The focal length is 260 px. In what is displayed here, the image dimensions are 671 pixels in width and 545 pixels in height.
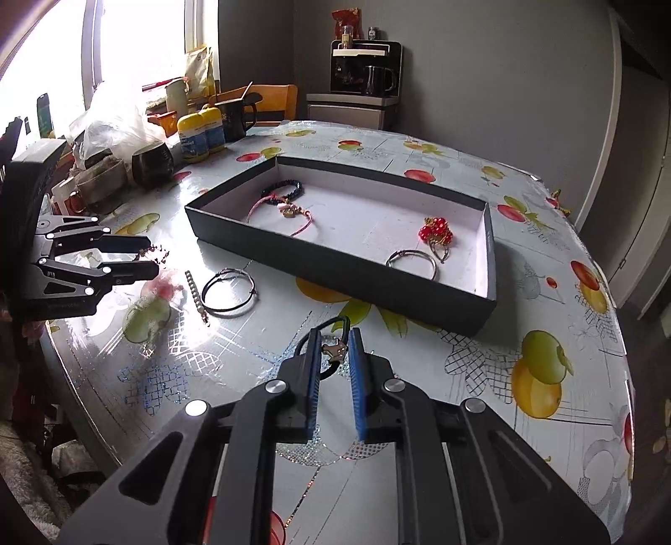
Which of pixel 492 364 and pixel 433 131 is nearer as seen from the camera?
pixel 492 364

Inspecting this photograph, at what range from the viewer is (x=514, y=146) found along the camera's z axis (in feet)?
3.35

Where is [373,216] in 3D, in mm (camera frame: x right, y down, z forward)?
(47, -66, 284)

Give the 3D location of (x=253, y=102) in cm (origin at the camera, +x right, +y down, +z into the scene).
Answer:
(-29.3, -64.5, 77.3)

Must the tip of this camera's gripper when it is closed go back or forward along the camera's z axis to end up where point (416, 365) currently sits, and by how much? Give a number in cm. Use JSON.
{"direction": "forward", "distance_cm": 2.8}

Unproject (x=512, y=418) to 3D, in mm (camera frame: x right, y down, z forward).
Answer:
(119, 95, 120)

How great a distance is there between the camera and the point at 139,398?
0.414ft

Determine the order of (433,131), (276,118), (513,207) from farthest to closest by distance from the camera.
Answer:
(433,131) > (276,118) > (513,207)

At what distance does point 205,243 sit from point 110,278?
0.404 feet

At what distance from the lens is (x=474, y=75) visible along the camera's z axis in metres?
0.88

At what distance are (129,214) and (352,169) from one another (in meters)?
0.36

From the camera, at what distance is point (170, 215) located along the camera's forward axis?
0.30 m

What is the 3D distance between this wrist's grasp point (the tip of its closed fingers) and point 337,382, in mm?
36

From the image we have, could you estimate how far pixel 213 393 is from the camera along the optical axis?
0.453 feet

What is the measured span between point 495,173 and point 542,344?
1.495 ft

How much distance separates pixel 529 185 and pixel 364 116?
829 millimetres

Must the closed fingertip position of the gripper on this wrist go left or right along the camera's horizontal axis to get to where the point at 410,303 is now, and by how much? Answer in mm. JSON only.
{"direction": "right", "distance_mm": 54}

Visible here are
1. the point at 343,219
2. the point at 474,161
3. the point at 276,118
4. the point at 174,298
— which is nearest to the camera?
the point at 174,298

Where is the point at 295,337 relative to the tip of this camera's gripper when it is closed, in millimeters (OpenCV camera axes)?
(-27, 6, 44)

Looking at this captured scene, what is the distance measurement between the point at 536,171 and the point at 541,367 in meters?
1.48

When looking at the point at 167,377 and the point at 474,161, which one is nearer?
the point at 167,377

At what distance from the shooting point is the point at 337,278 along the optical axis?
0.19 meters

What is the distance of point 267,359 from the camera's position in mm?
160

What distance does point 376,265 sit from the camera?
167 millimetres

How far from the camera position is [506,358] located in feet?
0.51

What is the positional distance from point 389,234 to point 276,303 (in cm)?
13.6

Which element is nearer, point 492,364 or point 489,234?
point 492,364
